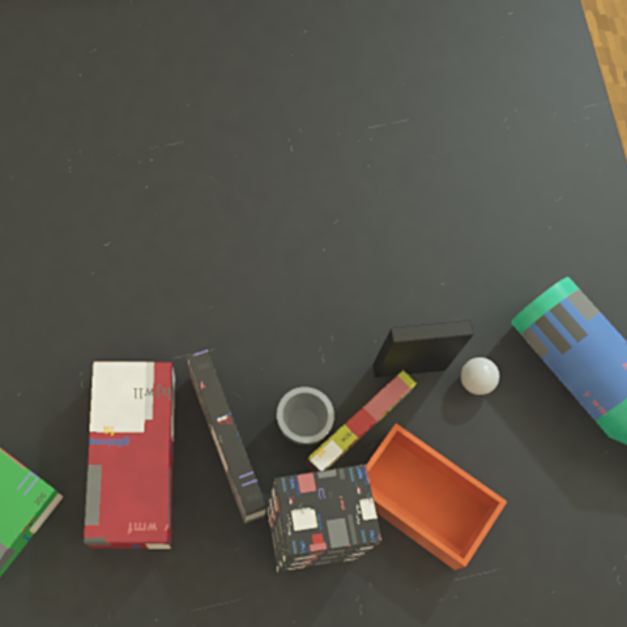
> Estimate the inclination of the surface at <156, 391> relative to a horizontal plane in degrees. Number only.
0
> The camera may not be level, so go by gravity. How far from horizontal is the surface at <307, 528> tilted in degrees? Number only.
0
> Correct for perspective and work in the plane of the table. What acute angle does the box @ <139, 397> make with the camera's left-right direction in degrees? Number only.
88
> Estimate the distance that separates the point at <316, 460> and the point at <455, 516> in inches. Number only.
5
